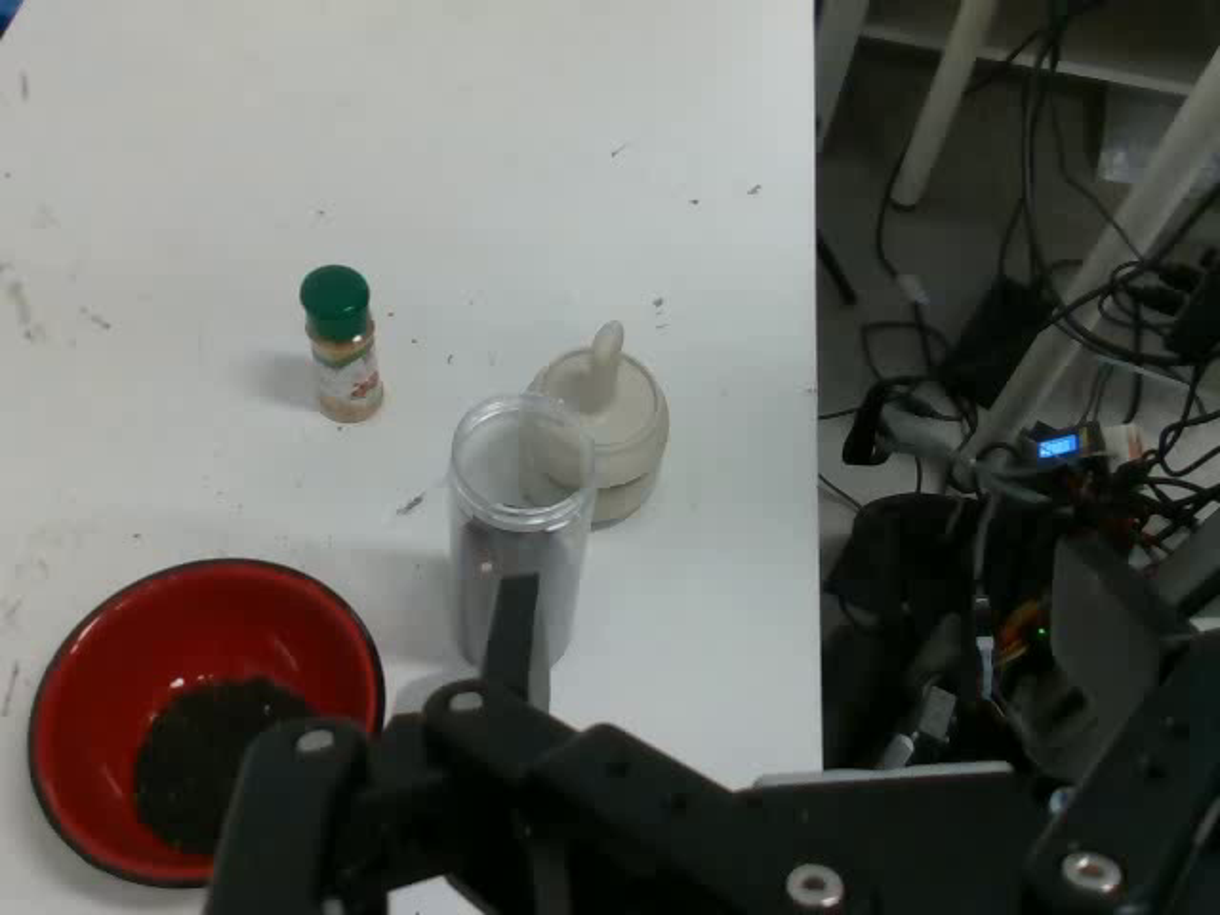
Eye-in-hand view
<question>Give me the width of the spice bottle near (x=340, y=325), please. Tell me briefly.</question>
<answer>About 1.3 inches, judging by the image.</answer>
<question>Need depth of the spice bottle near (x=340, y=325) from the camera. Tell me briefly.</question>
<answer>I'd estimate 24.2 inches.</answer>
<question>Checking: how far is the bowl from my camera right now? Tell me briefly.</question>
<answer>Close to 22.8 inches.</answer>
